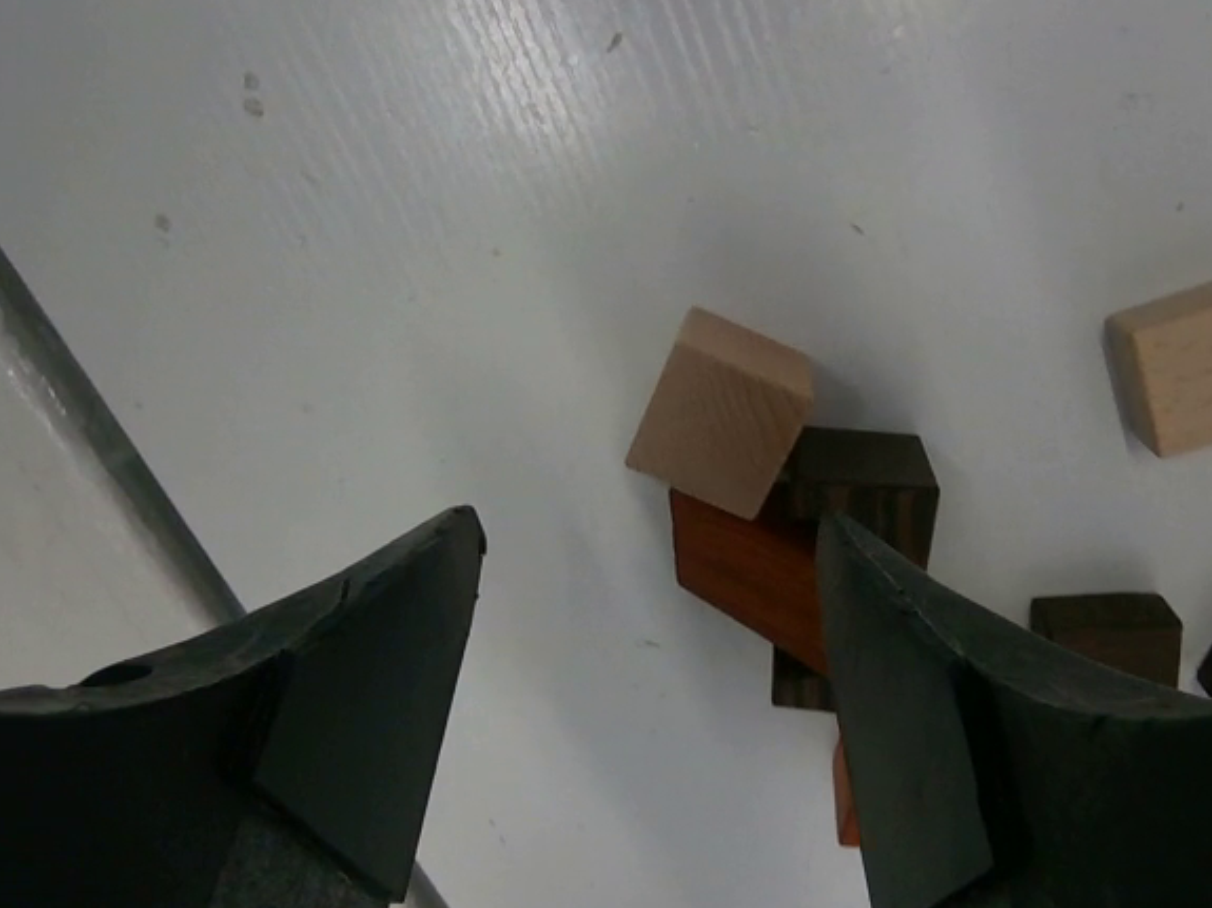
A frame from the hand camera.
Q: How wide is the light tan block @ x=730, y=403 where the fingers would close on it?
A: Roughly 0.030 m
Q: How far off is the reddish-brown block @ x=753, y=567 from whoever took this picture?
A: Roughly 0.186 m
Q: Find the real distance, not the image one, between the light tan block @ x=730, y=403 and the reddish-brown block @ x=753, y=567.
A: Roughly 0.043 m
